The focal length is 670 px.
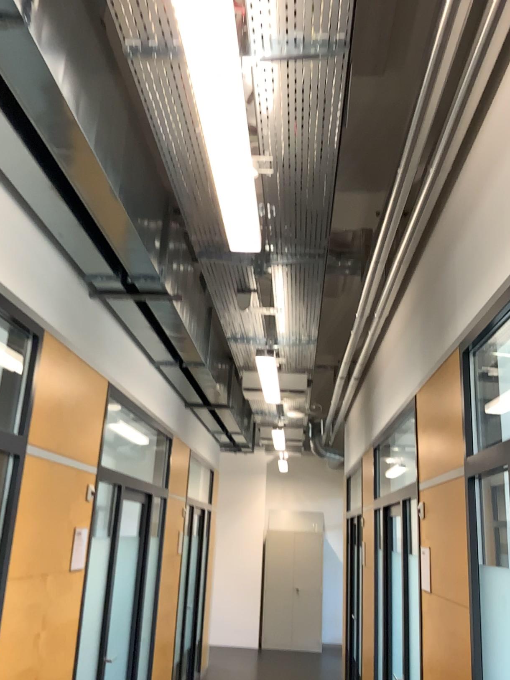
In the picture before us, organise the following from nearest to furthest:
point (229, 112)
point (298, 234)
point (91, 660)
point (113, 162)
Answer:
point (229, 112) → point (113, 162) → point (298, 234) → point (91, 660)

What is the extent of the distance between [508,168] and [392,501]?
2.80m

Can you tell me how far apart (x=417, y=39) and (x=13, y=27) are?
2148 mm

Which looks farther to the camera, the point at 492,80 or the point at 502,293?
the point at 492,80

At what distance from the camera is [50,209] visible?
109 inches

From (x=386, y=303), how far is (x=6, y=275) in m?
2.70

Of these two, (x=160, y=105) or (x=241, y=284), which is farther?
(x=241, y=284)

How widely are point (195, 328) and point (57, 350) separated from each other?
145 centimetres

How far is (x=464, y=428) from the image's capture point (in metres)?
2.69

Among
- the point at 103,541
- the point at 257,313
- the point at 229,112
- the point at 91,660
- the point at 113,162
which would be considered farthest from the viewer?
the point at 257,313

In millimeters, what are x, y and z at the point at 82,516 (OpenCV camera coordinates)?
(-920, 939, 3594)

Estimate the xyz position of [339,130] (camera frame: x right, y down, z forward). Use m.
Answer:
(0.34, -0.85, 2.72)

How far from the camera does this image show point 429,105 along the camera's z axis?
2.45m

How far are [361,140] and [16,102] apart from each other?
2049 mm

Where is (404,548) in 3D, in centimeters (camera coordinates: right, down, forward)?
(89, 124, 402)

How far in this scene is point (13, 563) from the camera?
2.72 meters

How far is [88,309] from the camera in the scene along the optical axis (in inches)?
141

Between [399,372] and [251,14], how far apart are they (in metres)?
3.01

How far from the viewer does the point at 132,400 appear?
15.0ft

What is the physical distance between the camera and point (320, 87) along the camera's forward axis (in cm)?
224

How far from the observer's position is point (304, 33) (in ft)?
6.42

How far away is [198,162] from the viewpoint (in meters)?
2.62

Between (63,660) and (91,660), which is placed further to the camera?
(91,660)
